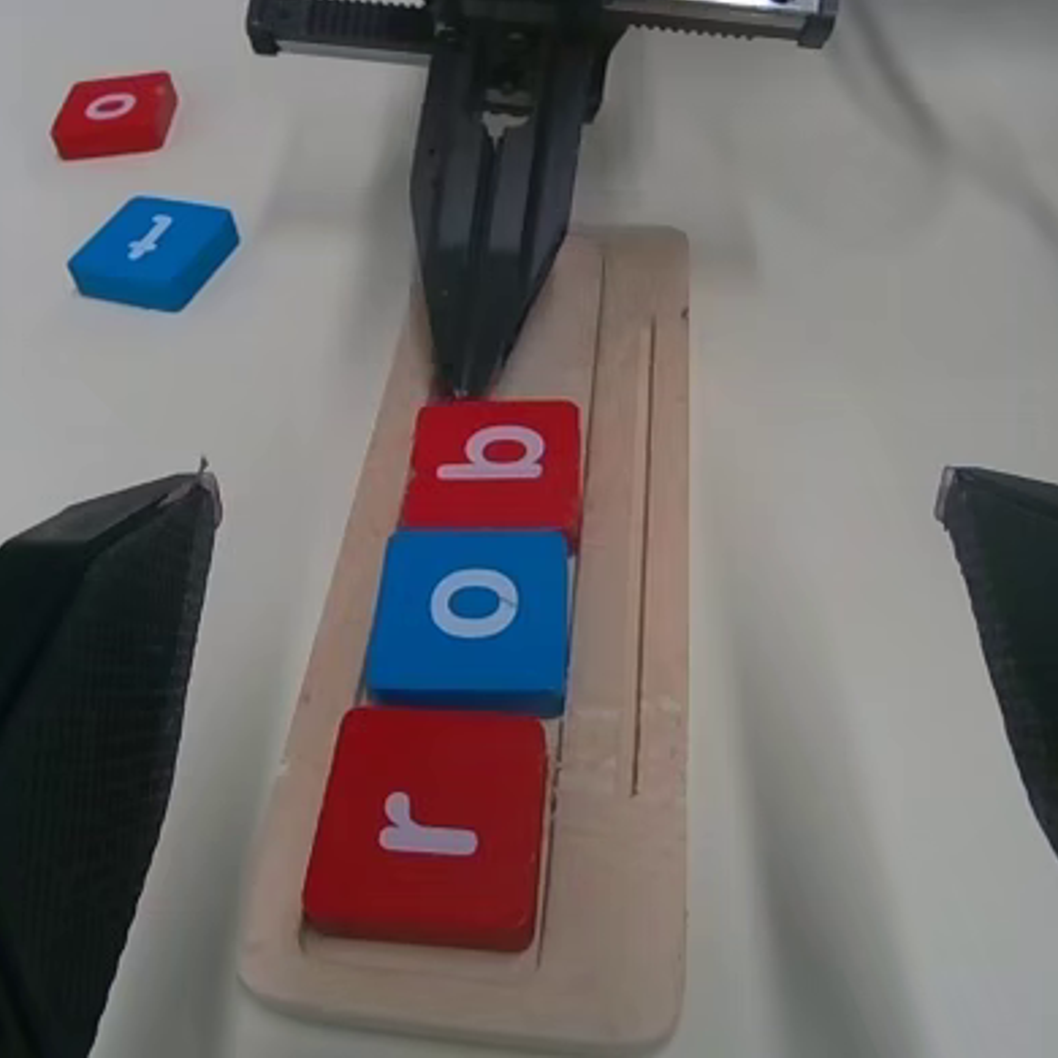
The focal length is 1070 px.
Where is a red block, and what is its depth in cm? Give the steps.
Pixel: (427, 853)
Endpoints: (417, 943), (436, 713)
Size in the image = sqrt((436 - 417)^2 + (943 - 713)^2) = 231 px
Actual size ≈ 2.9 cm
Distance from the camera = focal length * actual size / size in the image = 1070 * 2.9 / 231 = 13.4 cm
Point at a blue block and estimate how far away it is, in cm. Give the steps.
Pixel: (155, 250)
Endpoints: (88, 244), (220, 262)
Size in the image = sqrt((220 - 88)^2 + (262 - 244)^2) = 133 px
Actual size ≈ 3.2 cm
Distance from the camera = focal length * actual size / size in the image = 1070 * 3.2 / 133 = 25.7 cm
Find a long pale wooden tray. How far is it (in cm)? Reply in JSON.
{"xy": [595, 983], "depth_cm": 13.0}
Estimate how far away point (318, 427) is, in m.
0.209
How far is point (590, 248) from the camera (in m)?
0.227
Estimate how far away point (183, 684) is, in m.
0.094
